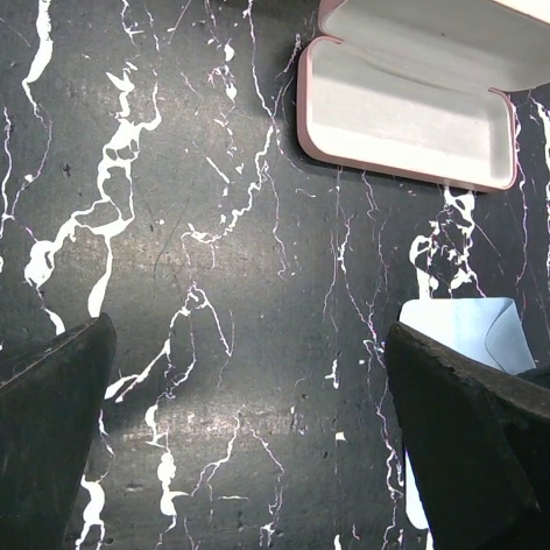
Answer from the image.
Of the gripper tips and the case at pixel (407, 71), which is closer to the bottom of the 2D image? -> The gripper tips
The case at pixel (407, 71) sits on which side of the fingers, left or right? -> right
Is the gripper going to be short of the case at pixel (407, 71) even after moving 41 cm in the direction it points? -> No
